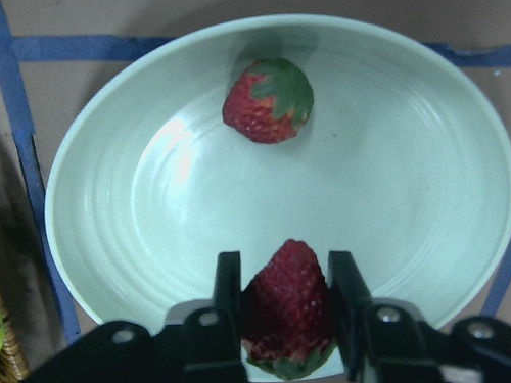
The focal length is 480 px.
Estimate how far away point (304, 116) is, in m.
0.17
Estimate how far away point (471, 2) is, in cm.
17.8
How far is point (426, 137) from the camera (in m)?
0.20
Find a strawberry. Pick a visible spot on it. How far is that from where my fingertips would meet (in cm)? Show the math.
Where the fingertips would meet: at (286, 276), depth ≈ 15.9 cm
Strawberry: at (268, 105), depth ≈ 16.2 cm
Ahead = object depth − fingertip depth = 16.2 − 15.9 = 0.3 cm
Right of the fingertips ≈ -0.6 cm
Down from the fingertips ≈ -5.7 cm
Distance = √(ahead² + right² + down²) = √(0.3² + (-0.6)² + (-5.7)²) = 5.7 cm
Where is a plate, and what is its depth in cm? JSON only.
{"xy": [398, 177], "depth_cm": 21.1}
